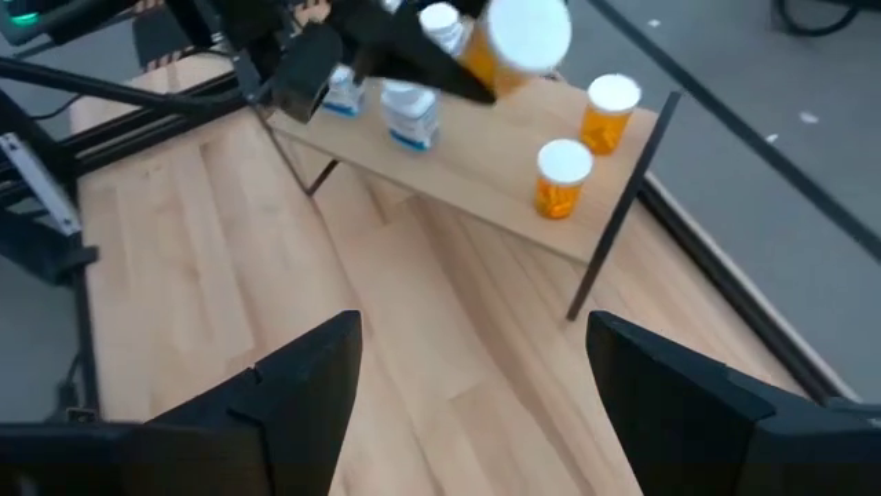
**Question:** Can you tell me the distance from the gripper's fingers to the white cap seen at 527,22?
**Answer:** 17.2 cm.

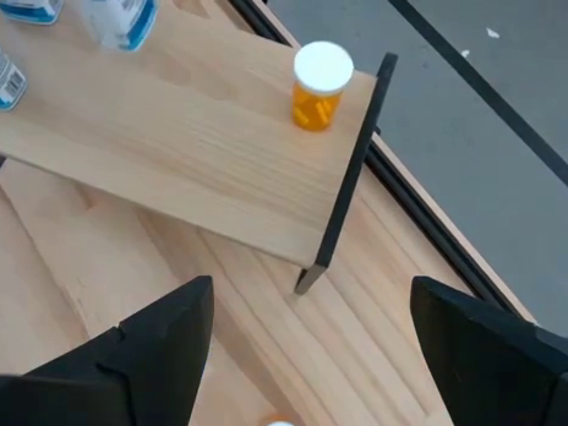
**Question:** Can you tell me the distance from the gripper's fingers to the orange medicine bottle seen at 322,60?
**Answer:** 23.8 cm.

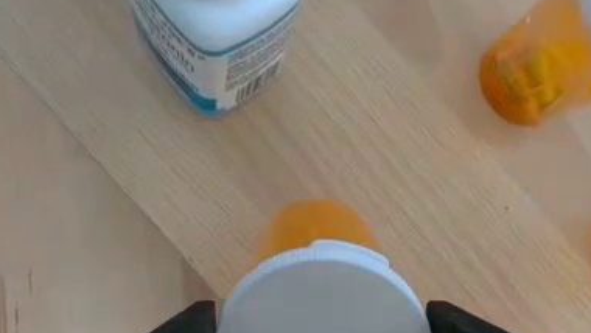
**Question:** Can you tell me the distance from the gripper's fingers to the white cap seen at 322,332?
**Answer:** 1.0 cm.

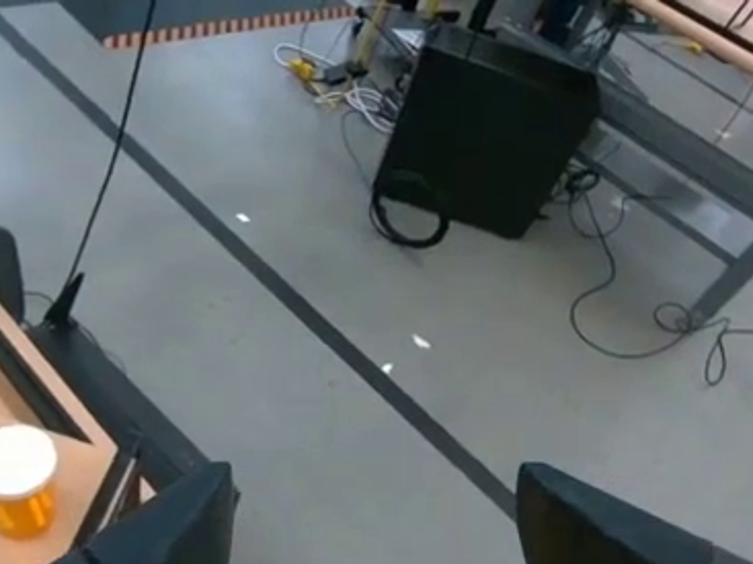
**Question:** Can you tell me the distance from the gripper's fingers to the white cap seen at 11,460?
**Answer:** 32.2 cm.

